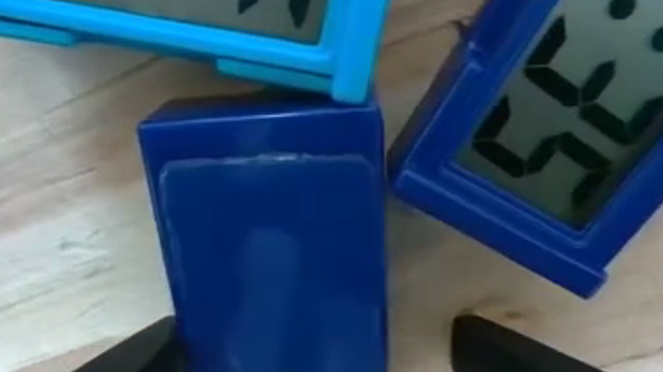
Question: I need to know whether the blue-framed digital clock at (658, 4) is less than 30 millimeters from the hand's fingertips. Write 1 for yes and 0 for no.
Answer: 0

